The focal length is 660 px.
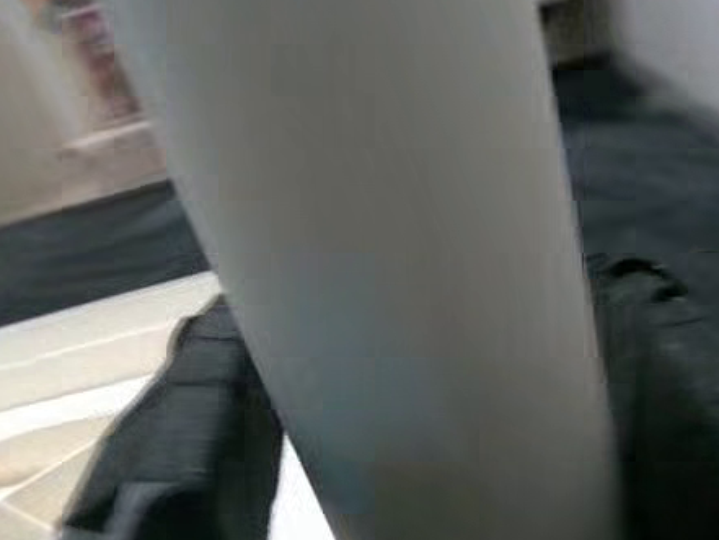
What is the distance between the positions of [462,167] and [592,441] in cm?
3.3

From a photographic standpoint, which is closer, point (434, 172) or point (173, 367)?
point (434, 172)

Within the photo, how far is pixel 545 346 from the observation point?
0.060 m

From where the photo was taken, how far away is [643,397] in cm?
7.0

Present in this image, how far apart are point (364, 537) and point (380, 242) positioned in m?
0.035

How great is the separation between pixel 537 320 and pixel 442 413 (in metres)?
0.012

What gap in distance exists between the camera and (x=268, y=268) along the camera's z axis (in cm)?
5.9

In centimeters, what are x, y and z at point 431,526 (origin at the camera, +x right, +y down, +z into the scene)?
(0.7, 2.5, 6.6)

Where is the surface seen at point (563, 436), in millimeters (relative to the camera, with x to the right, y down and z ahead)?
(20, 16, 64)

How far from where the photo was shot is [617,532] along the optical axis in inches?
2.82

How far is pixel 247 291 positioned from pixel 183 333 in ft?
0.077

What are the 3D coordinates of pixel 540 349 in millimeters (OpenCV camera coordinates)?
(17, 7, 60)

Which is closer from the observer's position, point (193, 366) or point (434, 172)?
point (434, 172)

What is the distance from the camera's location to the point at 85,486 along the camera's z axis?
0.209 ft

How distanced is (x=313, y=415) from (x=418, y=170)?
0.090ft

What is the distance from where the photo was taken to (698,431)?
0.060 metres

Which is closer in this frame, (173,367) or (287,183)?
(287,183)

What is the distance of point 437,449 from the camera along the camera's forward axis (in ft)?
0.202

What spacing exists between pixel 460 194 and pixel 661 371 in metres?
0.031

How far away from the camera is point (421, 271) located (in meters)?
0.055

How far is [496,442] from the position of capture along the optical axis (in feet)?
0.201
